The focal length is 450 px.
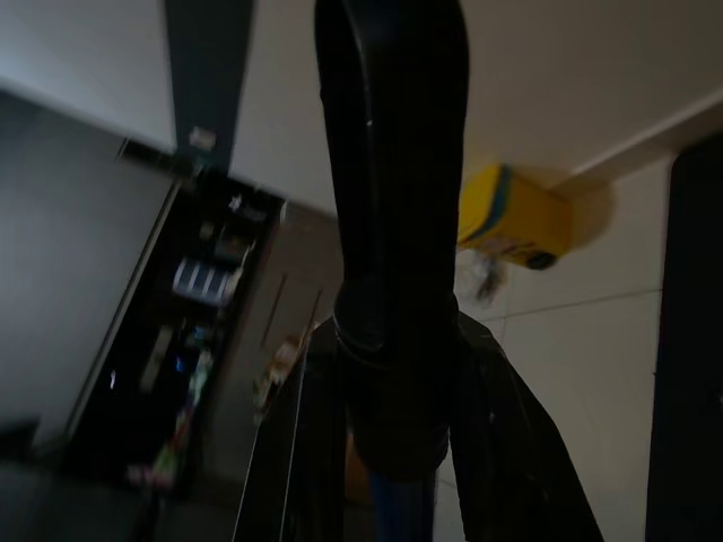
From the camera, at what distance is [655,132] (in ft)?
3.461

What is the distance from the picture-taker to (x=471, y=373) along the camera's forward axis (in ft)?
0.252

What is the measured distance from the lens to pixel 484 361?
7.7cm

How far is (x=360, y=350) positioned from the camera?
76 mm

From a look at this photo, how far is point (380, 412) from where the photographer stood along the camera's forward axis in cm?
8.5

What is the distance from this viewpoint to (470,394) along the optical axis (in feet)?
0.246

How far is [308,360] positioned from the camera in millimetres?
81

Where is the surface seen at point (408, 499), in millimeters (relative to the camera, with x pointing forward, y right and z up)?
(115, 12, -57)

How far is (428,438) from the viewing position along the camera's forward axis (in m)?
0.093

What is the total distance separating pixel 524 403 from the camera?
72mm
